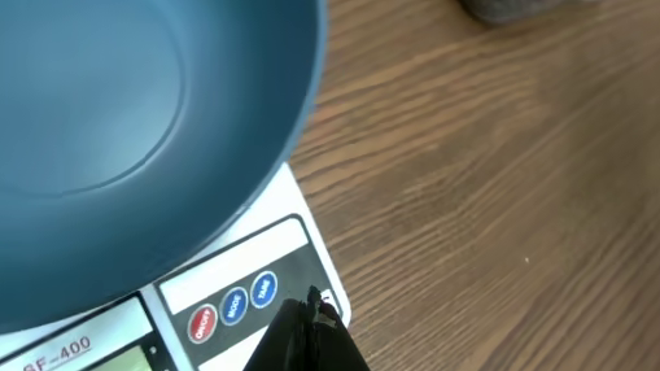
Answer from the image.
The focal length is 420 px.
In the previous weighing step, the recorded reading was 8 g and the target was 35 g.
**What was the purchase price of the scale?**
The photo cannot show that.

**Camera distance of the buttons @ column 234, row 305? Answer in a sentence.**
The scene depth at the buttons @ column 234, row 305 is 0.180m.

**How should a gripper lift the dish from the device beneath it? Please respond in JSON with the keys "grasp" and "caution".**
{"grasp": "Hold the dish firmly by its rim and lift it straight up.", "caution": "Keep it level and avoid pressing the buttons on the device."}

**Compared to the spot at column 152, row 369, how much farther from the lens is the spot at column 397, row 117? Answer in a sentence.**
Seen from the camera, the spot at column 397, row 117 lies further off than the spot at column 152, row 369 by about 0.083m.

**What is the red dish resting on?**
The dish is blue rather than red, and it is resting on a white scale.

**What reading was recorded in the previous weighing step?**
The recorded reading in the previous weighing step was 8 g.

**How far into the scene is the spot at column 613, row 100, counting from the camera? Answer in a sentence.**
The depth of the spot at column 613, row 100 is 0.319m.

